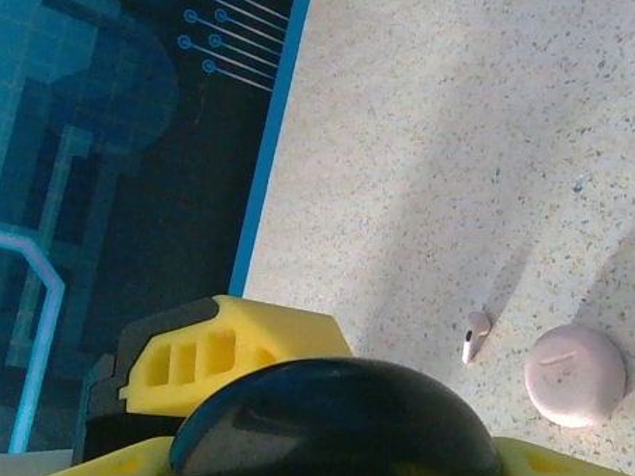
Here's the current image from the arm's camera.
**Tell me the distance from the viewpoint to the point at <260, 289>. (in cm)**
Approx. 65.2 cm.

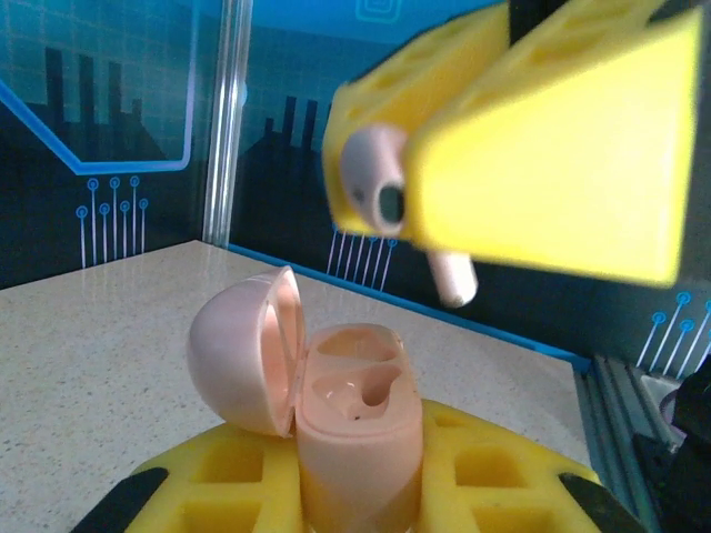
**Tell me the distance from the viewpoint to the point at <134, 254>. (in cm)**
Approx. 72.8 cm.

